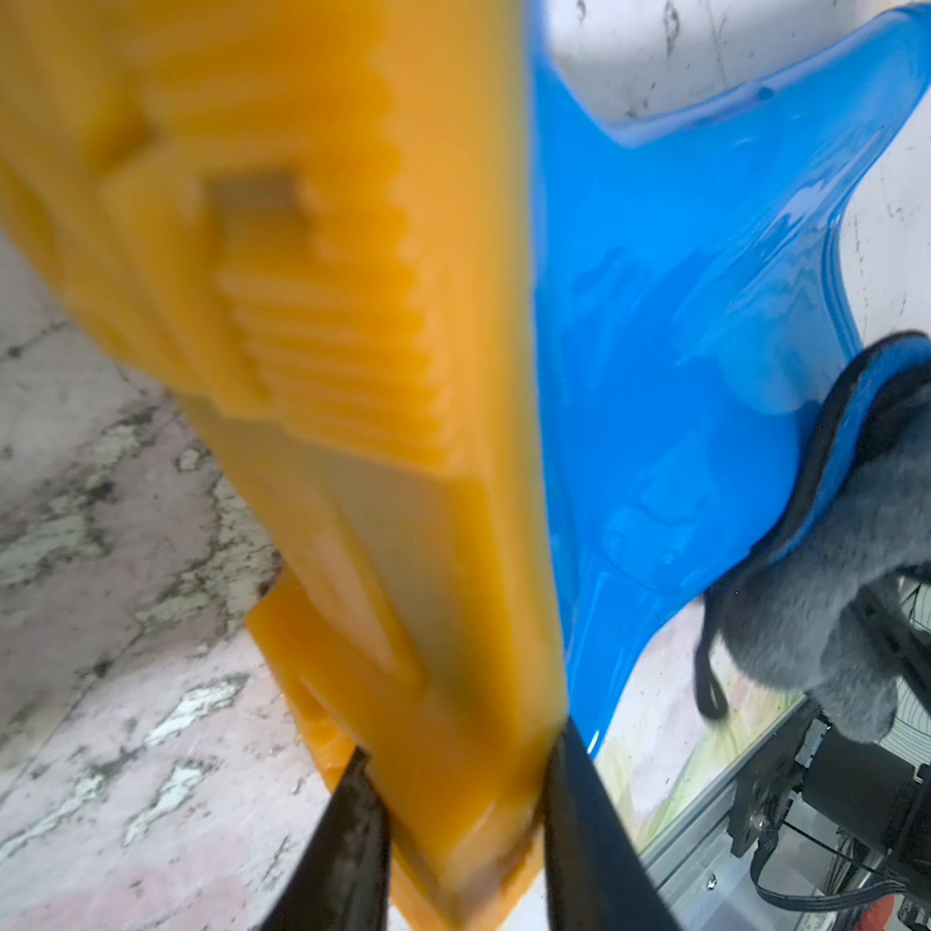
distance, fingertips to the grey cloth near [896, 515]: 0.184 m
